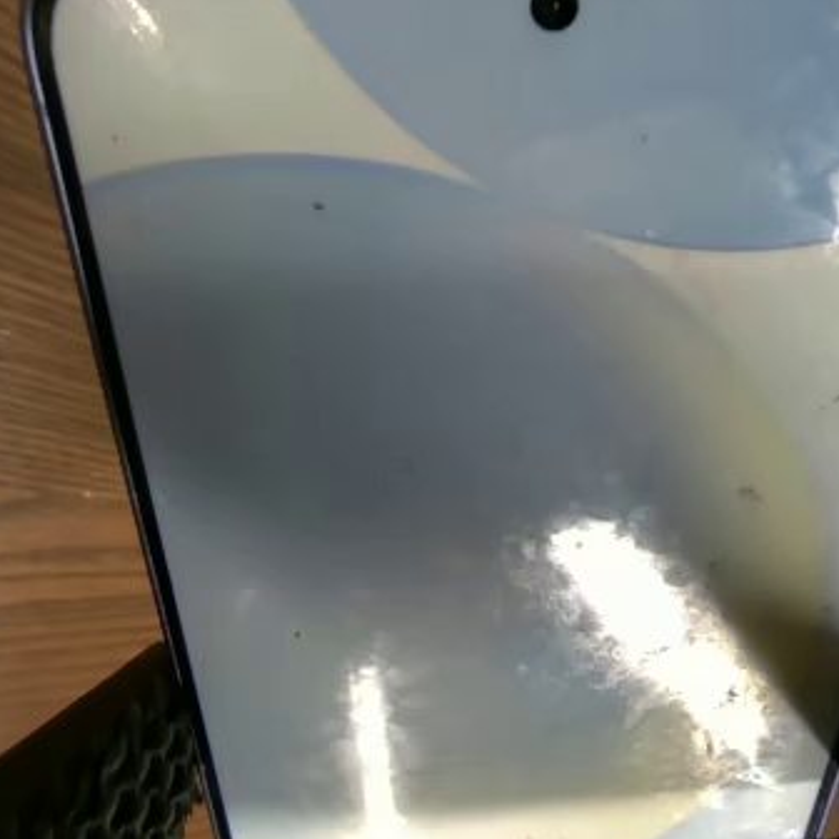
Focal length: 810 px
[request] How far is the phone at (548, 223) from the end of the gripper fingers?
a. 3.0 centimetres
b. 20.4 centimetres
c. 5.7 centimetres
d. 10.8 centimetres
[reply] c
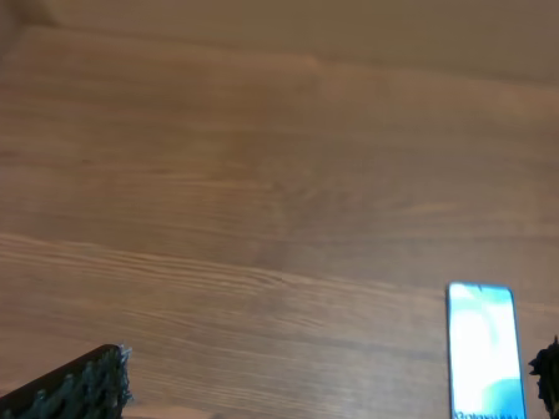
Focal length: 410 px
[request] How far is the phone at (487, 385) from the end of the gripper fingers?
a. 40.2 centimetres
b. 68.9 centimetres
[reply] a
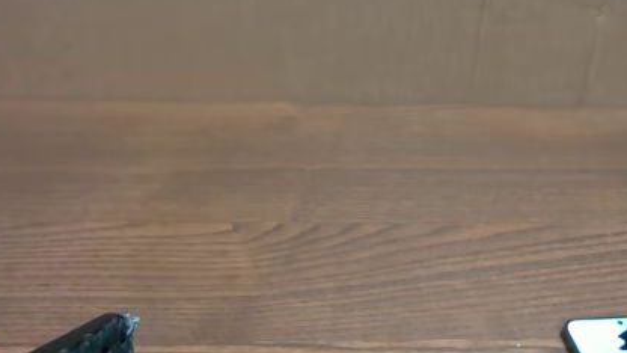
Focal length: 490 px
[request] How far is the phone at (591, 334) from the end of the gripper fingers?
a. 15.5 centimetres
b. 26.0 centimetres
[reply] b
